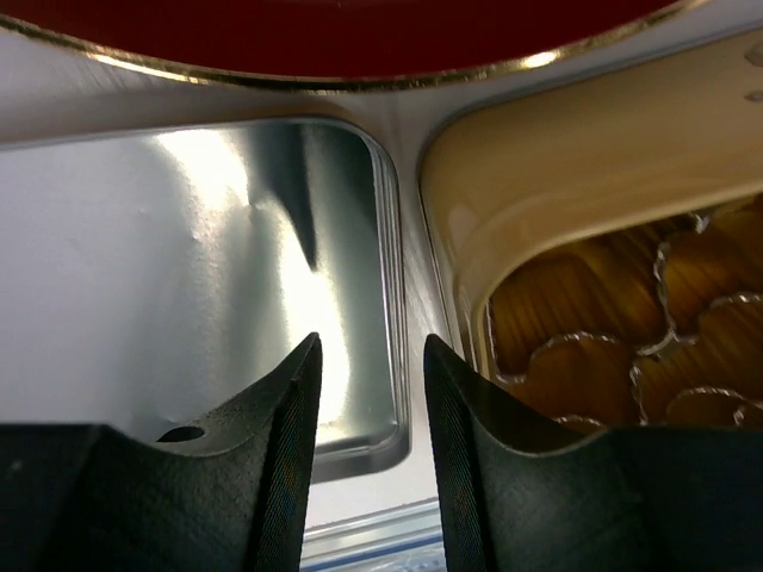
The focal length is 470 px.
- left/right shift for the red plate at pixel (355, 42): 2 millimetres to the left.
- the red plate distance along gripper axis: 16 millimetres.
